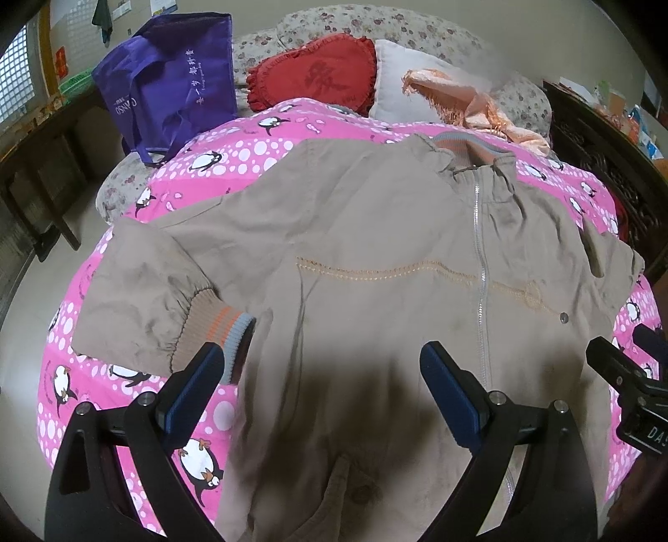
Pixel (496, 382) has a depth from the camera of 17.4 cm.
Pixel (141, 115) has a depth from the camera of 36.5 cm.
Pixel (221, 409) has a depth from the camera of 17.4 cm.
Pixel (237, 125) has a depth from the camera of 44.6 cm.
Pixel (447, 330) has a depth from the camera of 19.4 cm.
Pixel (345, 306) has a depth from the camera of 20.1 cm.
